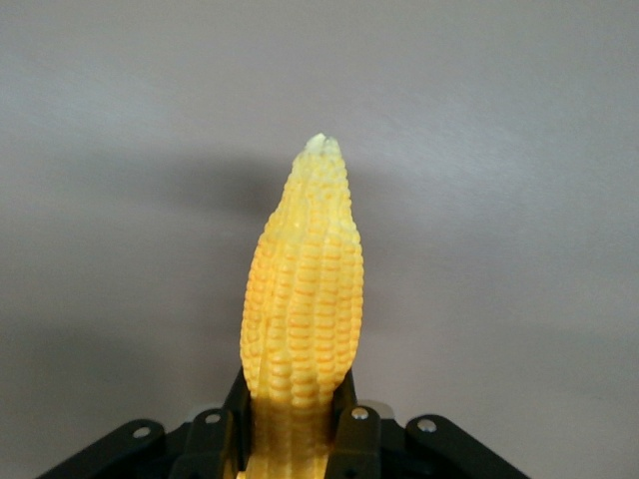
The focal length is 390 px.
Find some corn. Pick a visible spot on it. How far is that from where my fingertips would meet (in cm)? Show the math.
Where the fingertips would meet: pixel (296, 381), depth ~ 16.4 cm
Corn: pixel (303, 301), depth ~ 12.8 cm
Ahead = object depth - fingertip depth = 12.8 - 16.4 = -3.6 cm
Right of the fingertips ~ 0.5 cm
Down from the fingertips ~ -4.0 cm
Total distance = sqrt(ahead**2 + right**2 + down**2) = sqrt((-3.6)**2 + 0.5**2 + (-4.0)**2) = 5.4 cm
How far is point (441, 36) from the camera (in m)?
0.232
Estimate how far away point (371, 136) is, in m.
0.247
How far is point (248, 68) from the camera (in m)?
0.249
